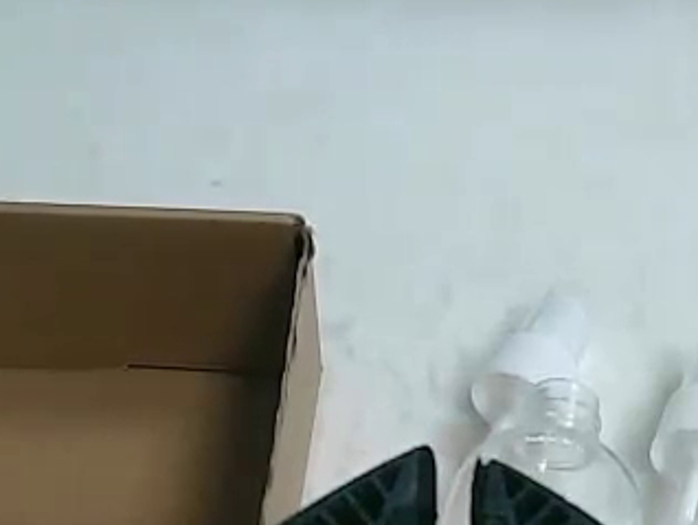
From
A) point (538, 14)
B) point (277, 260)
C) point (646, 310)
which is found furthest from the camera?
point (538, 14)

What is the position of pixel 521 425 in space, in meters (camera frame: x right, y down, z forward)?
(0.047, 0.045, 0.268)

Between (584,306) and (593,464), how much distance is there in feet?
0.208

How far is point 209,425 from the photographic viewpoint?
28.0 cm

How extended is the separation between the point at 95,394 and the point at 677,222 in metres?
0.198

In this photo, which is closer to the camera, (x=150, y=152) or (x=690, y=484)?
(x=690, y=484)

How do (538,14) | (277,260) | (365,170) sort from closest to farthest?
(277,260)
(365,170)
(538,14)

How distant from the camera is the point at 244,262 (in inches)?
9.97

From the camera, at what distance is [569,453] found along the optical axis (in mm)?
262

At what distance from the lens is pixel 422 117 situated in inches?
15.39

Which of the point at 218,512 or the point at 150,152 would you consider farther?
the point at 150,152

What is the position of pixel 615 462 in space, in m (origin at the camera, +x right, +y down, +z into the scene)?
(0.073, 0.055, 0.262)

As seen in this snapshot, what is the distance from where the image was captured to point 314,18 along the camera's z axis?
1.473ft

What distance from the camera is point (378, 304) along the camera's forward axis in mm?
315

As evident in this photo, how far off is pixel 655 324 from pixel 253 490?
134 mm

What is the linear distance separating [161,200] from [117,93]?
71 millimetres

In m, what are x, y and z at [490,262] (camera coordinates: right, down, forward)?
(0.047, 0.000, 0.327)

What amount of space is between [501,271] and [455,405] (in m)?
0.060

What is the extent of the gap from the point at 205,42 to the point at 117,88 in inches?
1.79

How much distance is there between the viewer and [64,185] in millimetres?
370

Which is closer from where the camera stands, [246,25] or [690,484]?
[690,484]

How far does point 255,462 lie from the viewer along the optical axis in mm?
270

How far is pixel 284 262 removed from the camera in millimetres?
252
